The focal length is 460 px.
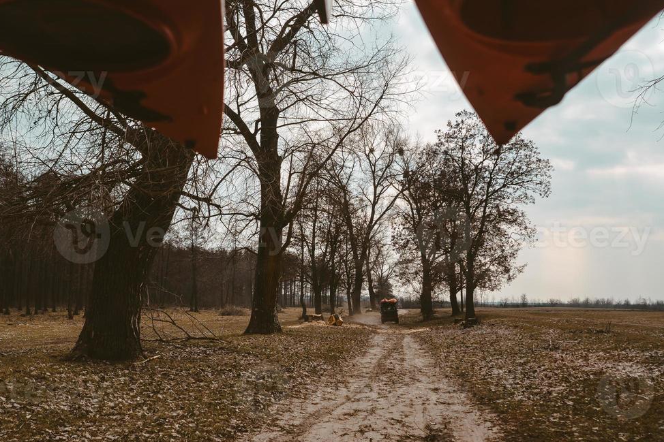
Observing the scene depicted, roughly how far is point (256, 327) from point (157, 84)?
713 inches

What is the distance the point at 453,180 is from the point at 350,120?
15797 mm

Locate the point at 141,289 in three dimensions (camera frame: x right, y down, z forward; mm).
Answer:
(-4532, 1654, 10518)

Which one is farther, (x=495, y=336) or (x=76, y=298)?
(x=76, y=298)

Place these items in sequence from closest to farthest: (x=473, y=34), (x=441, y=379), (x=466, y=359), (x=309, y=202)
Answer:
(x=473, y=34)
(x=441, y=379)
(x=466, y=359)
(x=309, y=202)

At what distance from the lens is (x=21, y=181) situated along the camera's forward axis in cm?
838

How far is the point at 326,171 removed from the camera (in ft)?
56.4

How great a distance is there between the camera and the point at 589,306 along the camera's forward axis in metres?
77.0

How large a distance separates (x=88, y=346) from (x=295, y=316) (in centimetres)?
3667

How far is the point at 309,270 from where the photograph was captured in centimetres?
5027

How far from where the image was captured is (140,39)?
1687mm

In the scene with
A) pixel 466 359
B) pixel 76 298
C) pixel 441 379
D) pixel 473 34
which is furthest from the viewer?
pixel 76 298

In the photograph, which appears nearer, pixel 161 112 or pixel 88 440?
pixel 161 112

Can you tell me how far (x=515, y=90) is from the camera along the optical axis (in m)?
1.84

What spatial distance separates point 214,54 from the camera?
1.69 m

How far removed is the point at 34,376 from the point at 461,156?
82.3 feet

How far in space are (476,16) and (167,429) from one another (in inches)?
265

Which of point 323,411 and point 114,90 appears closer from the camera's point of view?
point 114,90

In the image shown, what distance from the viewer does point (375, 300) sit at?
2607 inches

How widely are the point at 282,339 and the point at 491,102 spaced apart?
1622cm

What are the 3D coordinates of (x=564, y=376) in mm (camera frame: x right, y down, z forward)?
(5355, 3647, 10578)

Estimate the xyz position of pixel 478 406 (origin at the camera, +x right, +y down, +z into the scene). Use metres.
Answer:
(2.76, 3.52, 8.50)

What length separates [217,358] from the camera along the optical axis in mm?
11599
